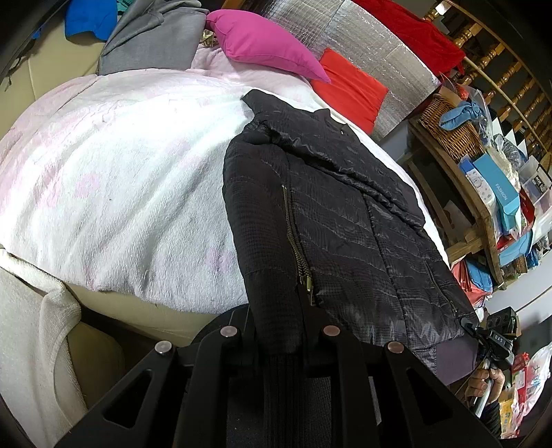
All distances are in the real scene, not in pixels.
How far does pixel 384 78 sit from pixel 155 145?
118.1 centimetres

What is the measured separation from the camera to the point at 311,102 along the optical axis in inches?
23.68

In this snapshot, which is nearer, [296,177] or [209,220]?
[209,220]

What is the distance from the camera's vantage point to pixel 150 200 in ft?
0.590

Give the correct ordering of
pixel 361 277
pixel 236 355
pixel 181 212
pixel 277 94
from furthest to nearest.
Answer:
pixel 277 94
pixel 361 277
pixel 181 212
pixel 236 355

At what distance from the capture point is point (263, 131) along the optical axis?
0.913 feet

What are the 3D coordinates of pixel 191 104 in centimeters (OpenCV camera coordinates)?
(-14.2, -22.1, 28.3)

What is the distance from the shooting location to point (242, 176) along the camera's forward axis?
169 mm

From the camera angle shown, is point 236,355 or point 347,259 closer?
point 236,355

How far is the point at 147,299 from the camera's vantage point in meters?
0.154

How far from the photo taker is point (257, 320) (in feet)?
0.293

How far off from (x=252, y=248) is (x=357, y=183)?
0.298 m

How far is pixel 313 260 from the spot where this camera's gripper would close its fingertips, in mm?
83

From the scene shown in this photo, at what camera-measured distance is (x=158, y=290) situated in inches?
6.24

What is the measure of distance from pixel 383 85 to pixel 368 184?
3.067ft

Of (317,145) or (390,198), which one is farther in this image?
(390,198)

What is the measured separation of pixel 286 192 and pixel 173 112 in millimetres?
216

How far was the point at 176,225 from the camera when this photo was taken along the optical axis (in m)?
0.185

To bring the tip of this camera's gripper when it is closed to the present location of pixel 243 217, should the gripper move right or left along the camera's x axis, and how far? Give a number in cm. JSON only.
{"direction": "left", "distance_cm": 2.2}

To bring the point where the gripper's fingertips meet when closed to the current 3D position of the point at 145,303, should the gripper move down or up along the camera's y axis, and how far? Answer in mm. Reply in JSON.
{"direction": "down", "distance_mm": 24}

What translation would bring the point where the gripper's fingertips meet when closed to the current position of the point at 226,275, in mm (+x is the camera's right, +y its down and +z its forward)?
(-46, 1, 59)

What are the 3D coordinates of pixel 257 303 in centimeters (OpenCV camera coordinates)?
(-0.9, 3.2, 9.7)

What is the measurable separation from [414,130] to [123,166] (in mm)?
1346

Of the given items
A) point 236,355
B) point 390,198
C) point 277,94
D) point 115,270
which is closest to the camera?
point 236,355

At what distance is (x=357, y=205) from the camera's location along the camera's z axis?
0.328 meters

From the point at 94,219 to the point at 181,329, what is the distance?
13.4 cm

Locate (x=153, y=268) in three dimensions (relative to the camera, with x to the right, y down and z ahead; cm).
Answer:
(-10.8, 2.8, 16.2)
